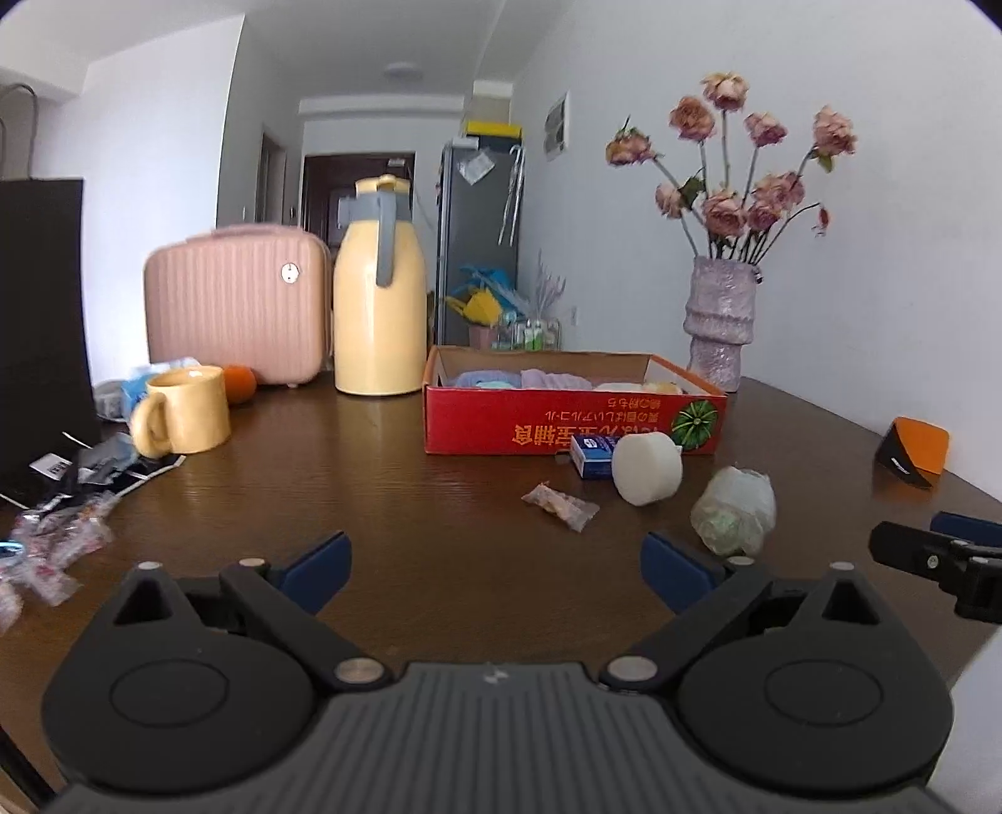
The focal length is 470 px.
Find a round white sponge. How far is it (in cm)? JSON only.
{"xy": [645, 459], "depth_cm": 36.8}
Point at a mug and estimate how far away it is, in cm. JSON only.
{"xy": [182, 416], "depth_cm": 40.9}
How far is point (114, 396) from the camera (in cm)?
48.8
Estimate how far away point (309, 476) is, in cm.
40.8
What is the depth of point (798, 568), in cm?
28.7
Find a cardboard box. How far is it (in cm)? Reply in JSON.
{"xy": [464, 422], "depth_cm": 45.5}
